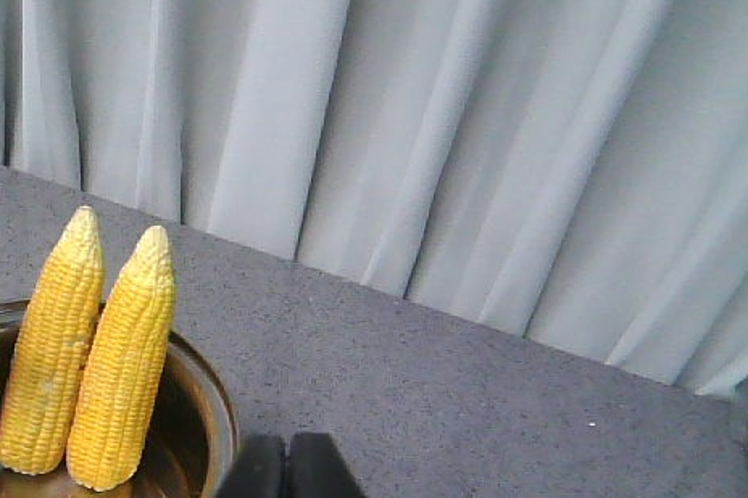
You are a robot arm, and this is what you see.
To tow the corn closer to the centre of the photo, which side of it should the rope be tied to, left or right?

Right.

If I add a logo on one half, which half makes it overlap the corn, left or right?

Left.

